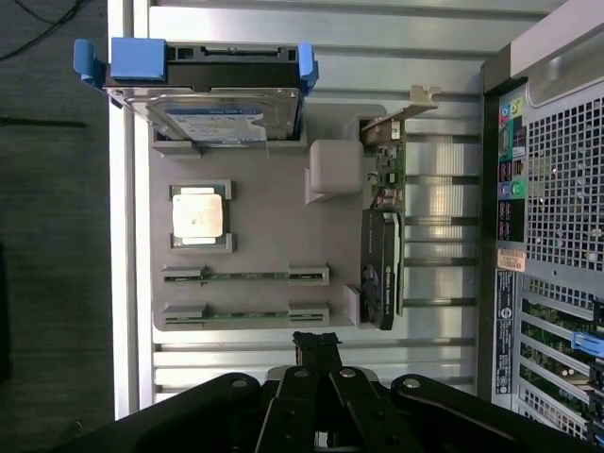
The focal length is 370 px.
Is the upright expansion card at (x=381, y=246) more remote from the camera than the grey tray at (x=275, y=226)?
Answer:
no
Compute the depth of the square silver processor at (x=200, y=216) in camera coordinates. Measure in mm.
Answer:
Somewhere near 323 mm.
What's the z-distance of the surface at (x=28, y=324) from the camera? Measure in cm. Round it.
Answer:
Its depth is about 117 cm.
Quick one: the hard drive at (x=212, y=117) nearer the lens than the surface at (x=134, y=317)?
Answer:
yes
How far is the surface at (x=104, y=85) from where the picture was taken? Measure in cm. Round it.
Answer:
Roughly 19 cm.
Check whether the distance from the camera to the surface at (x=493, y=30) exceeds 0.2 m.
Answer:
yes
